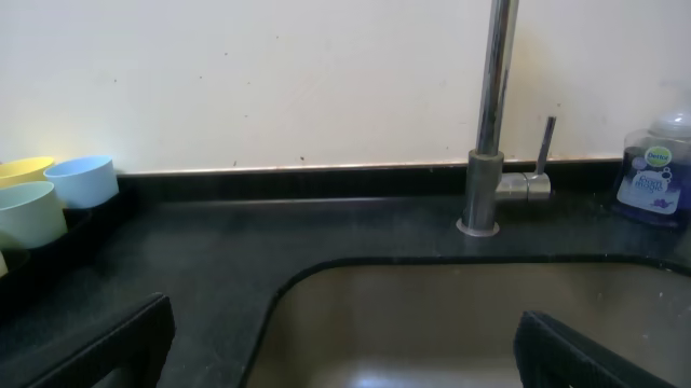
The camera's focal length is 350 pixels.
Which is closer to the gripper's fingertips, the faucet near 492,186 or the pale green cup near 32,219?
The faucet.
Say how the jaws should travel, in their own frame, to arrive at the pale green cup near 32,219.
Left by 34.5 cm, then down by 12.6 cm, then forward by 25.0 cm.
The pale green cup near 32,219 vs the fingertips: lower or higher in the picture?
Higher.
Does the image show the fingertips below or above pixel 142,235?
Below.
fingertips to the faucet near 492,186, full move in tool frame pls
Right by 16.4 cm, then down by 10.4 cm, then forward by 29.4 cm.
